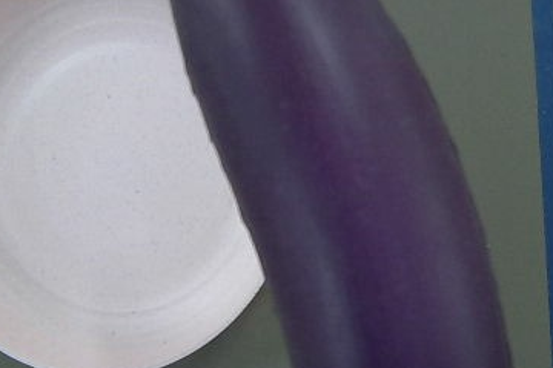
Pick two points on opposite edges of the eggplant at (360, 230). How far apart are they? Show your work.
Real size ≈ 3.2 cm
Edges: (263, 260), (470, 198)
Size in pixels = sqrt((470 - 263)^2 + (260 - 198)^2) = 216 px
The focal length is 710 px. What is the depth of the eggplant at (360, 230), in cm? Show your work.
Depth = focal length * real size / size in pixels = 710 * 3.2 / 216 = 10.5 cm
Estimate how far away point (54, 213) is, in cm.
36.3
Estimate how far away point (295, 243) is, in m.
0.10
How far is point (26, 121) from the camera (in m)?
0.36
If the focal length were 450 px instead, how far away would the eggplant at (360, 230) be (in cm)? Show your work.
Depth = focal length * real size / size in pixels = 450 * 3.2 / 216 = 6.7 cm
